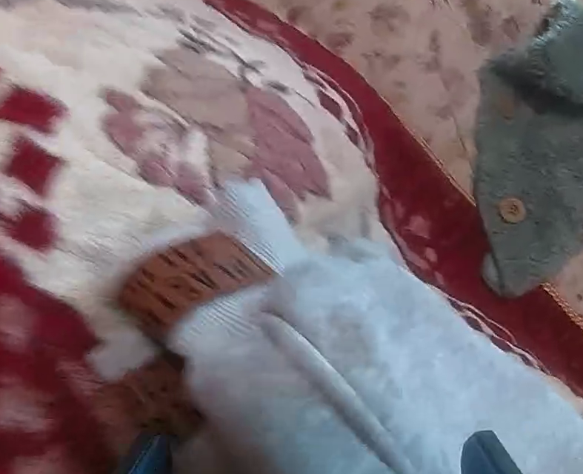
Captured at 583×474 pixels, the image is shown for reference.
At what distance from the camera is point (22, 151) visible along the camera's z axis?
6.14 inches

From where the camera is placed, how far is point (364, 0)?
55.7cm

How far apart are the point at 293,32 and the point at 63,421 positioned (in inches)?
19.20

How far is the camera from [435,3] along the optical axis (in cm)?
53.9

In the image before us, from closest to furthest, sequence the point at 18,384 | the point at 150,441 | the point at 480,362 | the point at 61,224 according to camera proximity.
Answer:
the point at 150,441 < the point at 18,384 < the point at 61,224 < the point at 480,362

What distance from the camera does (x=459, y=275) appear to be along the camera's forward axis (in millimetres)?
448

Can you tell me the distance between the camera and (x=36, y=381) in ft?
0.437

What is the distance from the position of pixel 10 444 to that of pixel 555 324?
503 millimetres

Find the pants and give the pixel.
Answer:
(395, 446)

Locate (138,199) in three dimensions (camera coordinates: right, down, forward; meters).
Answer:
(-0.067, -0.018, 0.193)

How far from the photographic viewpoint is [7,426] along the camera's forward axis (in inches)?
4.70

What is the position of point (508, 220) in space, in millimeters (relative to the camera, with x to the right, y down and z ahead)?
(233, -24, 455)

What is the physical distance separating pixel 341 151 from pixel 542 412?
0.258m

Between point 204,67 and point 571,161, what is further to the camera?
point 571,161

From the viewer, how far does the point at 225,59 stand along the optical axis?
1.049ft

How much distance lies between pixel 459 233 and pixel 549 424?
30.5cm

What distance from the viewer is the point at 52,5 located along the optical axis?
9.59 inches

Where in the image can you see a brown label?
[195,283]

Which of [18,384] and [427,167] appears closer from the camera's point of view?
[18,384]
